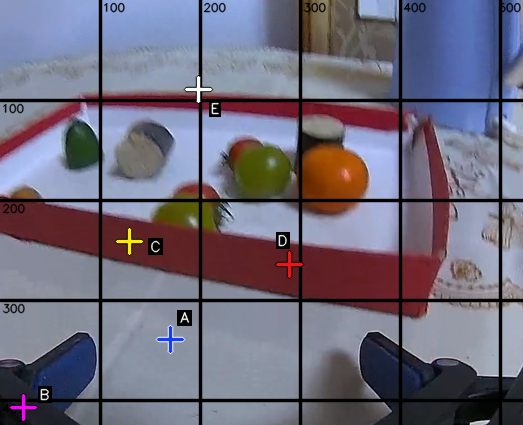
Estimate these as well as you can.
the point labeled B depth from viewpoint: 0.06 m
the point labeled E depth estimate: 0.50 m
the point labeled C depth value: 0.20 m
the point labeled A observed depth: 0.17 m
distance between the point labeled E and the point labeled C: 0.34 m
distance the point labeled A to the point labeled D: 0.06 m
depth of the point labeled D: 0.18 m
